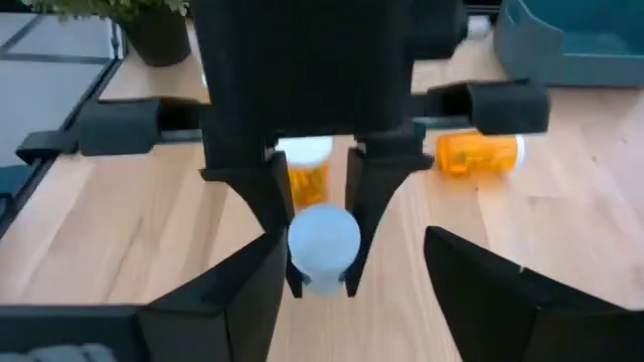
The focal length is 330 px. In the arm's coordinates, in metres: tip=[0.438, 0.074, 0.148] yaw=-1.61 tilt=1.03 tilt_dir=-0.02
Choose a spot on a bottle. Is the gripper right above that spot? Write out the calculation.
Bottle: at (470, 152)
Where the gripper would land: (355, 237)
Gap right in the picture ≈ 0.123 m
Gap up in the picture ≈ 0.157 m
Picture right, in the arm's axes = (cos(yaw), sin(yaw)) = (cos(-1.61), sin(-1.61)) = (-0.039, -0.999)
Picture up, in the arm's axes = (-sin(yaw), cos(yaw)) = (0.999, -0.039)
Move = gap right × picture right + gap up × picture up = 0.123 × (-0.039, -0.999) + 0.157 × (0.999, -0.039) = (0.152, -0.129) m
Goal = tip + move = (0.438, 0.074) + (0.152, -0.129) = (0.590, -0.055) m
Length of the move = √(0.152² + (-0.129)²) = 0.199 m
Lined up (within 0.02 m)? 0.199 ≥ 0.02, so no
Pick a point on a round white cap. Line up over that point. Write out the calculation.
Round white cap: at (307, 150)
Where the gripper would land: (355, 237)
Gap right in the picture ≈ -0.025 m
Gap up in the picture ≈ 0.120 m
Picture right, in the arm's axes = (cos(yaw), sin(yaw)) = (cos(-1.61), sin(-1.61)) = (-0.039, -0.999)
Picture up, in the arm's axes = (-sin(yaw), cos(yaw)) = (0.999, -0.039)
Move = gap right × picture right + gap up × picture up = -0.025 × (-0.039, -0.999) + 0.120 × (0.999, -0.039) = (0.121, 0.020) m
Goal = tip + move = (0.438, 0.074) + (0.121, 0.020) = (0.559, 0.094) m
Length of the move = √(0.121² + 0.020²) = 0.123 m
Lined up to begin with (within 0.02 m)? 0.123 ≥ 0.02, so no
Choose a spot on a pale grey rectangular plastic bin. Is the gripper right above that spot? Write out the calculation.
Pale grey rectangular plastic bin: at (553, 36)
Where the gripper would land: (355, 237)
Gap right in the picture ≈ 0.227 m
Gap up in the picture ≈ 0.276 m
Picture right, in the arm's axes = (cos(yaw), sin(yaw)) = (cos(-1.61), sin(-1.61)) = (-0.039, -0.999)
Picture up, in the arm's axes = (-sin(yaw), cos(yaw)) = (0.999, -0.039)
Move = gap right × picture right + gap up × picture up = 0.227 × (-0.039, -0.999) + 0.276 × (0.999, -0.039) = (0.267, -0.238) m
Goal = tip + move = (0.438, 0.074) + (0.267, -0.238) = (0.705, -0.164) m
Length of the move = √(0.267² + (-0.238)²) = 0.358 m
Lined up (within 0.02 m)? 0.358 ≥ 0.02, so no
